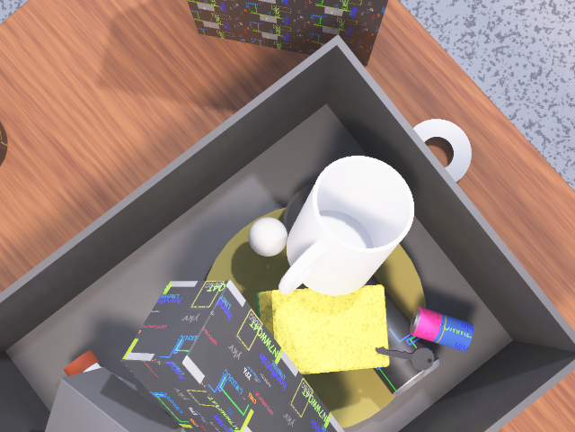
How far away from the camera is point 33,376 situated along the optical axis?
90.7 centimetres

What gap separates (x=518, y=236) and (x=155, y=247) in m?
0.350

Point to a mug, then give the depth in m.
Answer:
[354,217], 0.815 m

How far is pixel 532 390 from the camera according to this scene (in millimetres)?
697

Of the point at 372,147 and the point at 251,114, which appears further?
the point at 372,147

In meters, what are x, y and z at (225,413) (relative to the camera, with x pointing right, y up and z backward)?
(-0.044, -0.140, -0.677)

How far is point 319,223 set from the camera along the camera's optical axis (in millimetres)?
698

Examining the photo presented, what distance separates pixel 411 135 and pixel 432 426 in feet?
0.878

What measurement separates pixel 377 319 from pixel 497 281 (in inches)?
4.14

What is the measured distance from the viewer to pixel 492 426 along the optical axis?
2.256 ft

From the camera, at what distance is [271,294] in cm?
77.4

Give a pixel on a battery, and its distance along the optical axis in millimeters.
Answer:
(441, 328), 827 millimeters

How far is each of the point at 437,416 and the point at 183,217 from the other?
30.1 centimetres

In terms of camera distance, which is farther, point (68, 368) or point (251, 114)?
point (68, 368)

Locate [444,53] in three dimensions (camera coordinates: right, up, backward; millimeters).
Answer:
(154, 159, -935)

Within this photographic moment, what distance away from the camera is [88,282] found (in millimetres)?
889

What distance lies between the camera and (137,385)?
0.906 meters

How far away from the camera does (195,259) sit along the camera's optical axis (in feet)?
3.004
